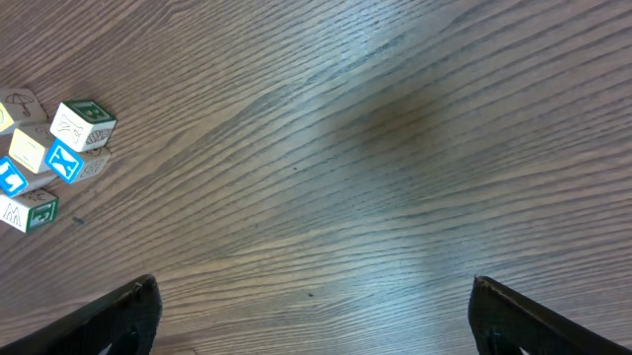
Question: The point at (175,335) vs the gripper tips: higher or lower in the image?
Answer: In the image, the point at (175,335) appears lower than the gripper tips.

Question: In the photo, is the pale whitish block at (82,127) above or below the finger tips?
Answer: In the photo, the pale whitish block at (82,127) is above the finger tips.

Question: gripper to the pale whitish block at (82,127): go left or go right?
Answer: Left, that's it.

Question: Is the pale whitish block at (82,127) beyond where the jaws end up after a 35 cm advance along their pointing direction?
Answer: No.

